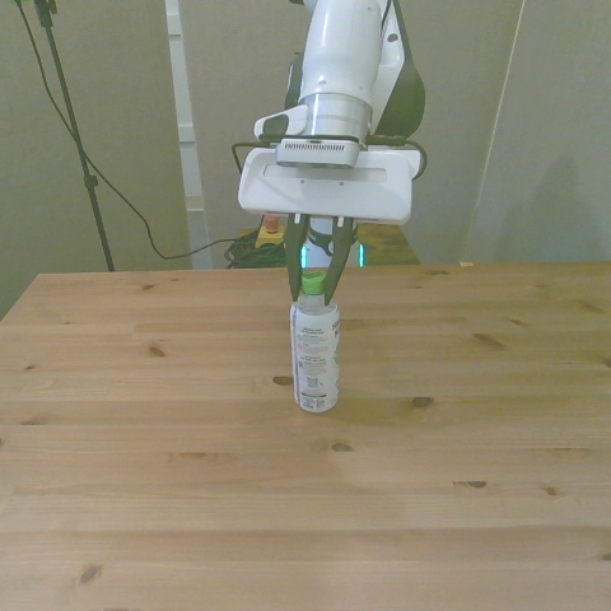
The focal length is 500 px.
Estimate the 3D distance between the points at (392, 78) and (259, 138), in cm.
19.8
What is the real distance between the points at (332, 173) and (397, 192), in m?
0.076
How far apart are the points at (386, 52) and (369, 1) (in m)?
0.148
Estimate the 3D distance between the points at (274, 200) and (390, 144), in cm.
14.3
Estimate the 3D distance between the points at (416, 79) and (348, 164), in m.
0.177
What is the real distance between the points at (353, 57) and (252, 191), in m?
0.179
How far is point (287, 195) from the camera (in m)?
0.576
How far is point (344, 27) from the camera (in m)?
0.538
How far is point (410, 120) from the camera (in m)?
0.636
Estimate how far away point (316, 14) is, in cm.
56.5
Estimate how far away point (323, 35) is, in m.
0.546
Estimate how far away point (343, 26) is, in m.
0.538
